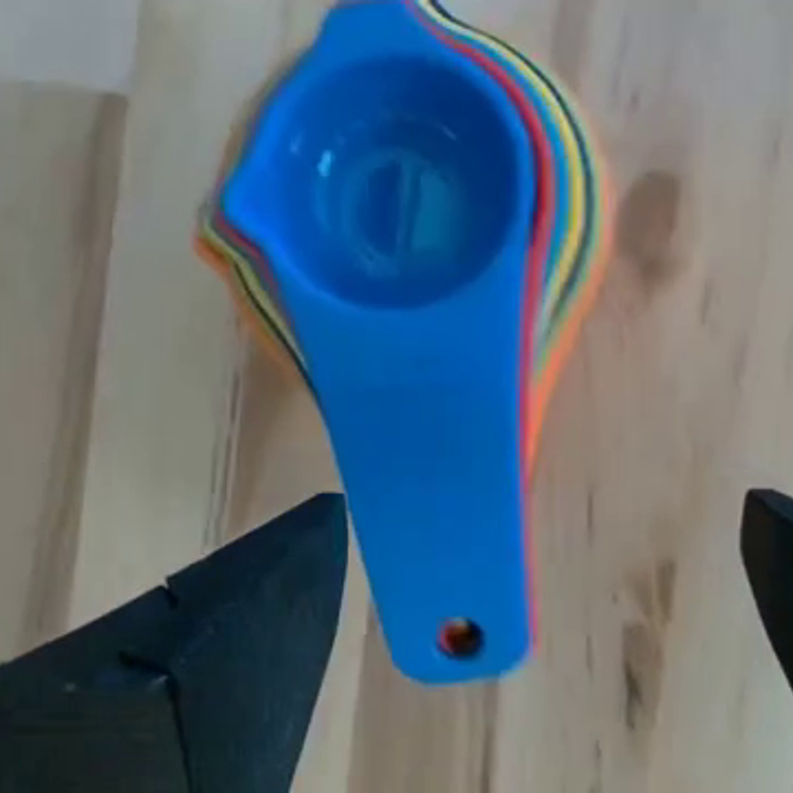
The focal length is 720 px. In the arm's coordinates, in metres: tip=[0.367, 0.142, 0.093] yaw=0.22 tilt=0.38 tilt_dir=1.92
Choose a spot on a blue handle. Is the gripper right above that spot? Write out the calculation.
Blue handle: pixel (426, 560)
Going straight down, the gripper lands at: (540, 467)
Gap right in the image: about -0.025 m
Gap up in the image: about -0.014 m
Image right, in the arm's axes = (cos(yaw), sin(yaw)) = (cos(0.22), sin(0.22)) = (0.976, 0.218)
Image up, in the arm's axes = (-sin(yaw), cos(yaw)) = (-0.218, 0.976)
Move = gap right * image right + gap up * image up = -0.025 * (0.976, 0.218) + (-0.014) * (-0.218, 0.976) = (-0.021, -0.019) m
Target = tip + move = (0.367, 0.142) + (-0.021, -0.019) = (0.346, 0.123) m
Distance to move = sqrt((-0.021)^2 + (-0.019)^2) = 0.028 m
Lined up (within 0.02 m)? 0.028 >= 0.02, so no
